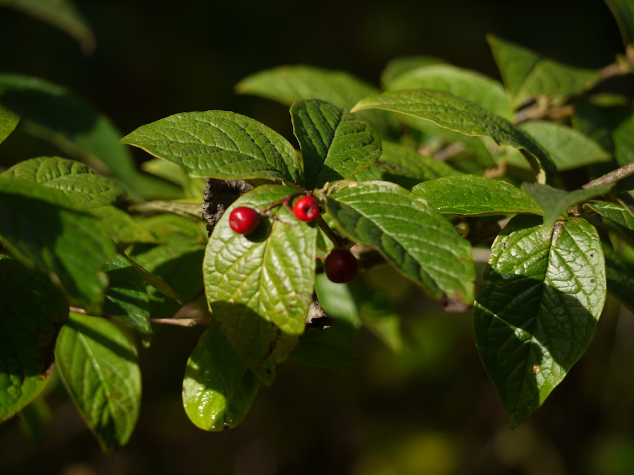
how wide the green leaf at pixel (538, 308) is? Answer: Probably around 0.033m.
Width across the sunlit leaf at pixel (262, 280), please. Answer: roughly 0.028m
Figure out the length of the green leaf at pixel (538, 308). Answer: Maybe 0.059m.
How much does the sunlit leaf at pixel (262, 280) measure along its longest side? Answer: Somewhere around 0.049m.
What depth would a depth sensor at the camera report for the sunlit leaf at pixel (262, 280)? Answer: Its depth is about 0.228m.
